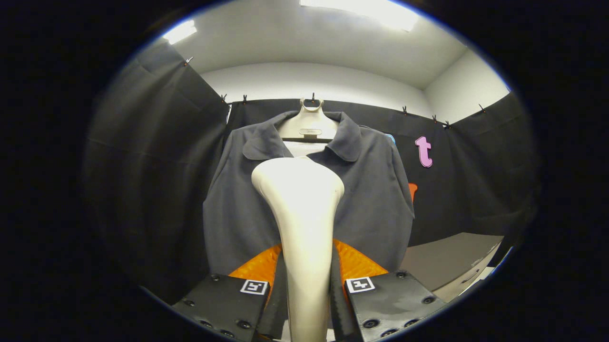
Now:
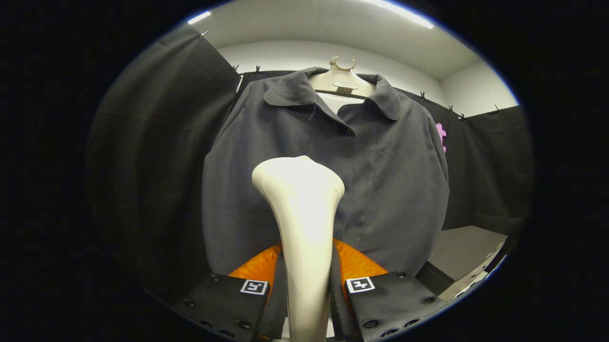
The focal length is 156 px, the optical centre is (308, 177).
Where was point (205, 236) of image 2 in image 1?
[210, 261]
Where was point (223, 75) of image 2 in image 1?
[212, 106]
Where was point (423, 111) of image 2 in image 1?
[388, 142]
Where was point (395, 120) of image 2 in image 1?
[353, 162]
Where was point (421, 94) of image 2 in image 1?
[403, 108]
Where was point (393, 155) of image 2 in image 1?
[352, 192]
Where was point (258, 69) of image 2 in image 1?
[245, 98]
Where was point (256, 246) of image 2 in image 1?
hidden
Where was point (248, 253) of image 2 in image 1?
hidden
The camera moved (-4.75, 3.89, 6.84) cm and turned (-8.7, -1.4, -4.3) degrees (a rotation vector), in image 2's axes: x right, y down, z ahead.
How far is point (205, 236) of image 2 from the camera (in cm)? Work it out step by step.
Same point in image 1: (210, 261)
Lens distortion: too large to triangulate
Estimated depth ~ 18.1 cm
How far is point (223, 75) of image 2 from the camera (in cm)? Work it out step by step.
Same point in image 1: (212, 106)
Lens distortion: too large to triangulate
Estimated depth ~ 74.2 cm
